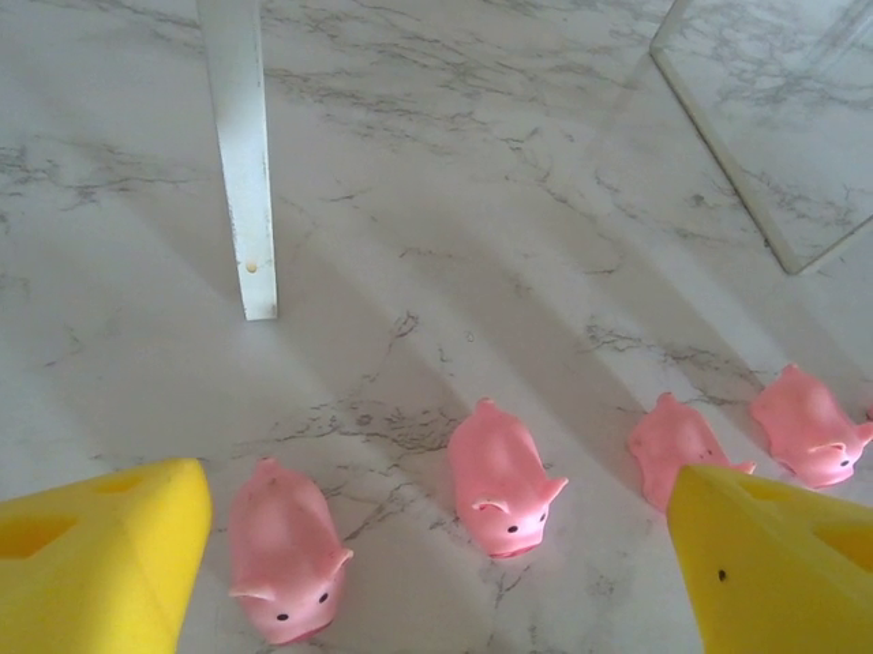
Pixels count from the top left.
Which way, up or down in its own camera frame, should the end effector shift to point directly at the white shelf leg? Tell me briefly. Looks like up.
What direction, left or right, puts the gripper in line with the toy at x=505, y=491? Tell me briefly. Right, no doubt.
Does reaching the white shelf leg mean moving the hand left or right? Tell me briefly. I'd say left.
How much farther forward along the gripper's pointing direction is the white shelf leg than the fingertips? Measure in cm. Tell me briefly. 5.6 cm along the approach axis.
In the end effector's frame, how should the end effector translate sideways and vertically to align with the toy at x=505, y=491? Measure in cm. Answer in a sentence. It's 2.0 cm to the right and 5.4 cm down in the gripper's frame.
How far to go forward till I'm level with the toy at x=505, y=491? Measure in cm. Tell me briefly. About 5.1 cm along the axis.
